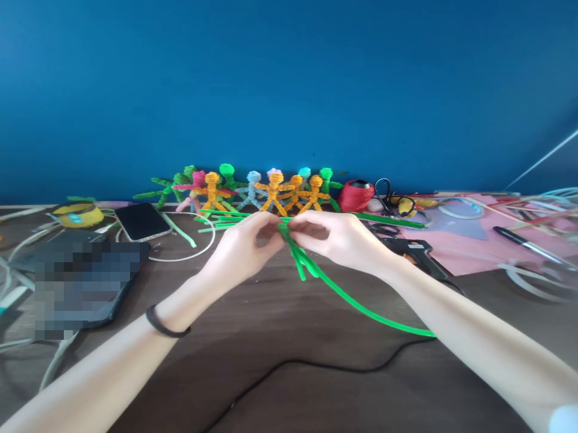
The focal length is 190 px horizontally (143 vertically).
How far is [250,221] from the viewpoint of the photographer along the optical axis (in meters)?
0.199

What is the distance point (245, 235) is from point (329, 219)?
0.088m

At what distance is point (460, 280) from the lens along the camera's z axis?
32.4cm

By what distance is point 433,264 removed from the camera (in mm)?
327

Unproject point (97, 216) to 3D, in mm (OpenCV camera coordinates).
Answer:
(-388, 0, 370)

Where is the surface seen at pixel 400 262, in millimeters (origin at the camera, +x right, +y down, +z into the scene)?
(109, 60, 192)

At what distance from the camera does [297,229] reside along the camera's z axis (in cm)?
24.0

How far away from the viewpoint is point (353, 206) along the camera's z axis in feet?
1.450

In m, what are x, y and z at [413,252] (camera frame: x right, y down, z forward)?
(0.218, 0.085, 0.348)

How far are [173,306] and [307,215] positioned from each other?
17.0 cm

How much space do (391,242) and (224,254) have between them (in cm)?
31.0

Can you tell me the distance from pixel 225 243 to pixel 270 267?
149mm

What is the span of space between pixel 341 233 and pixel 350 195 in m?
0.263

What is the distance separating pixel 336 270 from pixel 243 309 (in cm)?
14.8

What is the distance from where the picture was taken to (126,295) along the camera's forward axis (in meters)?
0.257

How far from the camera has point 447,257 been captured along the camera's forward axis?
0.359 meters

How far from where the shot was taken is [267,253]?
0.656ft

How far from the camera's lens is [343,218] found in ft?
0.636
